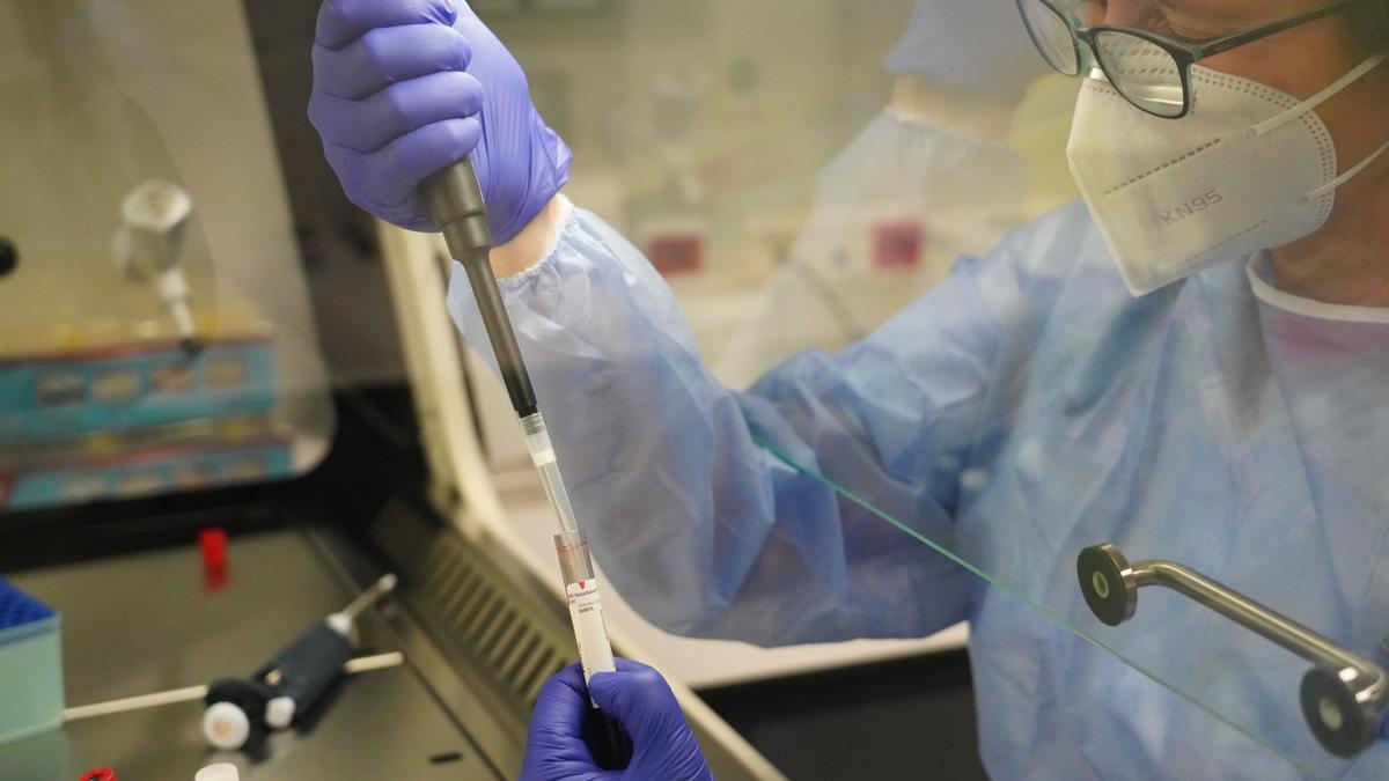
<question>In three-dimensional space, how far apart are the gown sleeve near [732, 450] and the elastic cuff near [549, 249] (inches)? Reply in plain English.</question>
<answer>The 3D distance between the gown sleeve near [732, 450] and the elastic cuff near [549, 249] comes to 5.6 inches.</answer>
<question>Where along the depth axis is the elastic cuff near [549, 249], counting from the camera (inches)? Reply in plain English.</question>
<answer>In camera coordinates, the elastic cuff near [549, 249] has a depth of 29.3 inches.</answer>
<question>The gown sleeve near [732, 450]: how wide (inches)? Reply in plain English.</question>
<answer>The width of the gown sleeve near [732, 450] is 9.3 inches.</answer>
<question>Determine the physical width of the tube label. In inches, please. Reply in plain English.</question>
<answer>The estimated width of the tube label is 0.5 inches.</answer>
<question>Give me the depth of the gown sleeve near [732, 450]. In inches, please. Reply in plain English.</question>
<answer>The gown sleeve near [732, 450] sits 31.6 inches from the camera.</answer>
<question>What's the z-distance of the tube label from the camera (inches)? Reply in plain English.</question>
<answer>From the viewpoint of this photo, the tube label is 26.3 inches away.</answer>
